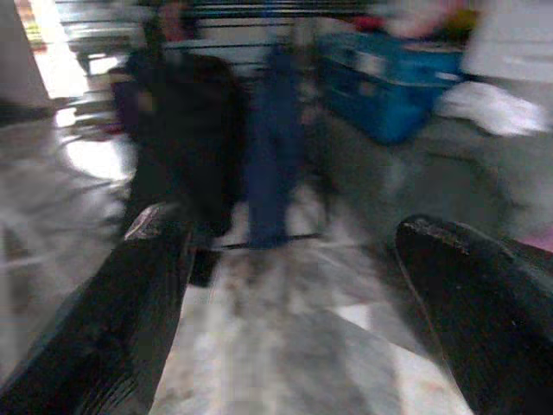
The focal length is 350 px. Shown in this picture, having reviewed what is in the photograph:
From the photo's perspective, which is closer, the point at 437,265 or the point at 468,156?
the point at 437,265

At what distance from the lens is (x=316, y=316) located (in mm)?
990

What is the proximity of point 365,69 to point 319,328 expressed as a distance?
0.752 meters

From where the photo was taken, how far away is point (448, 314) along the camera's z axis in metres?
0.077

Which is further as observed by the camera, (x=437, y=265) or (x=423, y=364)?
(x=423, y=364)

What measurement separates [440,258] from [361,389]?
0.872 m

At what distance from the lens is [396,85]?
3.041 ft

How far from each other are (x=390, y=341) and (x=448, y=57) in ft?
2.539

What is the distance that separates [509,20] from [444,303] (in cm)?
104.4

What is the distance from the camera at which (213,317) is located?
99.0 cm

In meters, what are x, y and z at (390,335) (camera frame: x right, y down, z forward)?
(0.298, 0.347, 0.938)

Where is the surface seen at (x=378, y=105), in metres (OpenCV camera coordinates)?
(0.283, -0.290, 1.002)

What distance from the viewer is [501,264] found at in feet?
0.219

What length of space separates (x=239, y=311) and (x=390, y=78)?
30.25 inches

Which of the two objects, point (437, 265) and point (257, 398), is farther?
point (257, 398)

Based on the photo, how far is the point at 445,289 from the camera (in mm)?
78

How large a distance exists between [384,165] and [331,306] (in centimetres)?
43.8

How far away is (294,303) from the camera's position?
1.029m

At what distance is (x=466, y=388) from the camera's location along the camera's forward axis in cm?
7.2

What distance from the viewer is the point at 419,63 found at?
91.4cm

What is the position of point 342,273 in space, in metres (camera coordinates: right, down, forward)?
(0.203, 0.214, 1.120)
